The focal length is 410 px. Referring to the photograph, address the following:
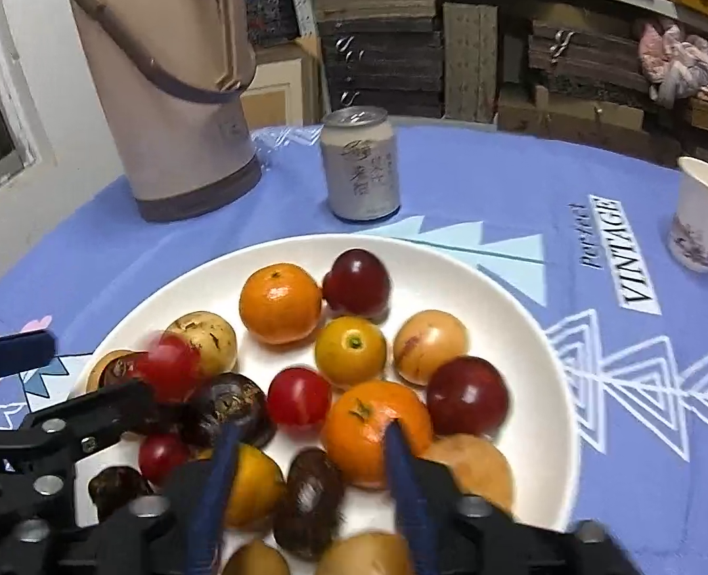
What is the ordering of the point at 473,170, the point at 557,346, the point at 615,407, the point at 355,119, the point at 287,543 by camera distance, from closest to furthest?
the point at 287,543 < the point at 615,407 < the point at 557,346 < the point at 355,119 < the point at 473,170

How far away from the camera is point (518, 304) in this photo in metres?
0.202

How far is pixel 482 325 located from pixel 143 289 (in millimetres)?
267

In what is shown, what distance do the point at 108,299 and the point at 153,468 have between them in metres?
0.210

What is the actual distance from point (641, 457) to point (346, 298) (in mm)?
189

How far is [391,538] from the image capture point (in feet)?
0.398

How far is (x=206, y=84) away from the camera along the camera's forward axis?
0.344 m

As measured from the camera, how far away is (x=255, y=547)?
0.124 metres

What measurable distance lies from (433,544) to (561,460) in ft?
0.341

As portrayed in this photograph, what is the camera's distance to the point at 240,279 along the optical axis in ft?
0.860

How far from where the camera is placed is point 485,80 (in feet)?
3.604

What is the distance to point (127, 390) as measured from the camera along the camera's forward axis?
12.0 cm

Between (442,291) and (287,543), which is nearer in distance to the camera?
(287,543)

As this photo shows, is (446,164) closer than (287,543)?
No

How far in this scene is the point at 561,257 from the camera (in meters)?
0.291

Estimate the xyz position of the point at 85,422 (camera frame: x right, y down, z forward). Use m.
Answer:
(-0.083, 0.040, 0.099)

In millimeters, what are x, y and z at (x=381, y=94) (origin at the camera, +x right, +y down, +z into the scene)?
(103, -645, 1237)

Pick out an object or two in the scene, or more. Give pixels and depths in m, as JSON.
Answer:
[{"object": "white plate", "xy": [514, 310], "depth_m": 0.201}]
